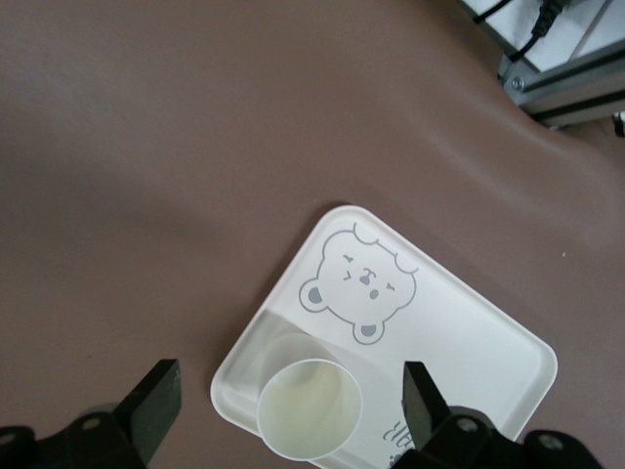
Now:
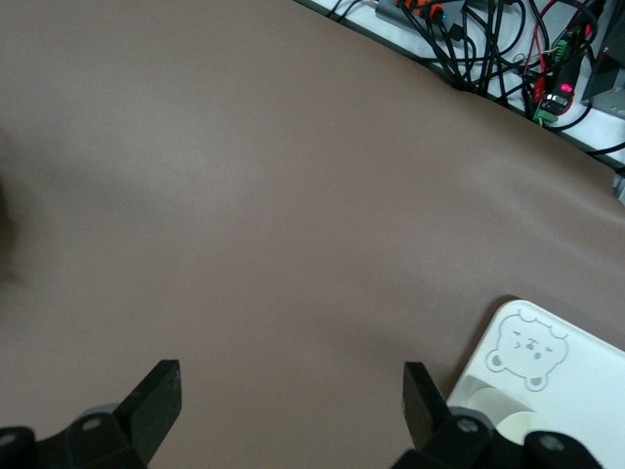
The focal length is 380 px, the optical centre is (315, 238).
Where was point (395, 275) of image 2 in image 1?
[169, 144]
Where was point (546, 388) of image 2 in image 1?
[380, 341]
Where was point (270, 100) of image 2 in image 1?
out of view
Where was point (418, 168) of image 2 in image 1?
out of view
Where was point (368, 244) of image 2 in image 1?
[128, 87]
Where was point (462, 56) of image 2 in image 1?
out of view
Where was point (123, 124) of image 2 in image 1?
out of view
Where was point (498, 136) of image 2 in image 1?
out of view
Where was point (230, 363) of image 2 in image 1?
out of view
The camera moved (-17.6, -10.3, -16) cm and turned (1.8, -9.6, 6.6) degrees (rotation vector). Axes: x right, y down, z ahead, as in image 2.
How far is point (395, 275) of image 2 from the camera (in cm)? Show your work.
In image 1: (169, 144)
Lens distortion: small
With the camera's turn undone = (169, 144) rotated by (-1.8, 9.6, -6.6) degrees = (230, 174)
Disparity in x = 230 − 395 = -165 px
Pixels from centre = 230 − 315 = -85 px
Depth = (focal length × move right − pixels from centre × move ahead) / disparity = (380 × (-17.6) − (-85) × (-16)) / (-165) = (-6688 − 1360) / (-165) = -8048 / (-165) = 48.8 cm
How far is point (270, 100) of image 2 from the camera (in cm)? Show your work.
In image 1: out of view, so can't triangulate
Depth ≈ 46.5 cm
